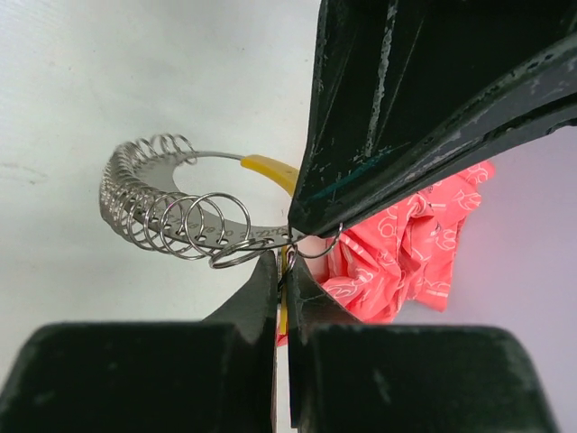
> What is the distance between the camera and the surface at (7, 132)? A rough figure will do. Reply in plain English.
I'd say 22 centimeters.
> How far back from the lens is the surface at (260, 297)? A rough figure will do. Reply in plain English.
It's about 9 centimeters away.
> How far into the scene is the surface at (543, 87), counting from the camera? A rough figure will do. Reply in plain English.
Somewhere near 7 centimeters.
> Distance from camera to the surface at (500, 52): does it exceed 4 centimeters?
yes
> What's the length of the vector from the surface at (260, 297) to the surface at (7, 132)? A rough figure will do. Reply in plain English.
Best guess: 23 centimeters.
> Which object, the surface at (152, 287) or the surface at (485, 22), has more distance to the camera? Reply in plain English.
Probably the surface at (152, 287).
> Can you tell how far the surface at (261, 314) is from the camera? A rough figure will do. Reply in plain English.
It's 8 centimeters away.
